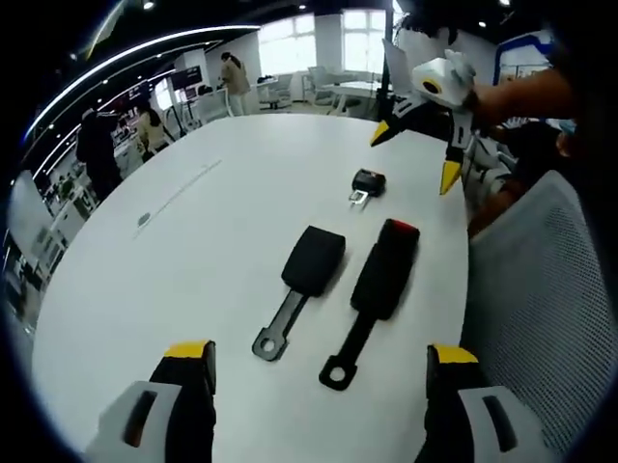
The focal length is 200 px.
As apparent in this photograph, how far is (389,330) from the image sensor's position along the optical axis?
0.186m

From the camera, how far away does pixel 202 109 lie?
2119mm

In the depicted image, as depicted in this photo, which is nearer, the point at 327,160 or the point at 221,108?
the point at 327,160

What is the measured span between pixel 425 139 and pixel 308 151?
0.368m

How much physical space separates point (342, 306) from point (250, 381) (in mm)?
122

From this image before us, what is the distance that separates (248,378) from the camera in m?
0.158

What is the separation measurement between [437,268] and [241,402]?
0.876 feet

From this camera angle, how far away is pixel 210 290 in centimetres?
21.8

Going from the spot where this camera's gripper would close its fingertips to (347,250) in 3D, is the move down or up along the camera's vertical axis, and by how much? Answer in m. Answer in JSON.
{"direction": "up", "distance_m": 0.053}

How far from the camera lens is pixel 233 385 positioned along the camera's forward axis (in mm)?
153

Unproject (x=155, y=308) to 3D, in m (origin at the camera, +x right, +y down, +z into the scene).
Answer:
(-0.214, 0.083, 0.199)

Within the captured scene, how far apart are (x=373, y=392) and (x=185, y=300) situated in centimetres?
23.2

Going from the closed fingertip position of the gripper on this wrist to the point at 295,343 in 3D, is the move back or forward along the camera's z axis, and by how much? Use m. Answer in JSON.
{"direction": "forward", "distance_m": 0.066}

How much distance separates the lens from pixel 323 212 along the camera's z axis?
29.2 cm

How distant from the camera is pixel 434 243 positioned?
9.90 inches

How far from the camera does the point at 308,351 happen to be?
6.96 inches

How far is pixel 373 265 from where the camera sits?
0.661 feet

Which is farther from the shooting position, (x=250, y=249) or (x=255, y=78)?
(x=255, y=78)

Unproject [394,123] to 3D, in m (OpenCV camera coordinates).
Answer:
(0.115, -0.183, 0.254)

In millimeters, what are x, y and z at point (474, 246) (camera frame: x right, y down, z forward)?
(246, 1, 254)

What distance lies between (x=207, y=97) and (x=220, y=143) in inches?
107.11

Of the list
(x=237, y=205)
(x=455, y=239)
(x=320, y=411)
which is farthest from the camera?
(x=237, y=205)

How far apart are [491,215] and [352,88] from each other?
186.1 cm

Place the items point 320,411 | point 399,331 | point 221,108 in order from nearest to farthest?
point 320,411 → point 399,331 → point 221,108

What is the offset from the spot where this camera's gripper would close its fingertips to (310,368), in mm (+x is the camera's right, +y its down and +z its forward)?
(-10, 56, 50)

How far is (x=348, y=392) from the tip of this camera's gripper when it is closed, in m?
0.086
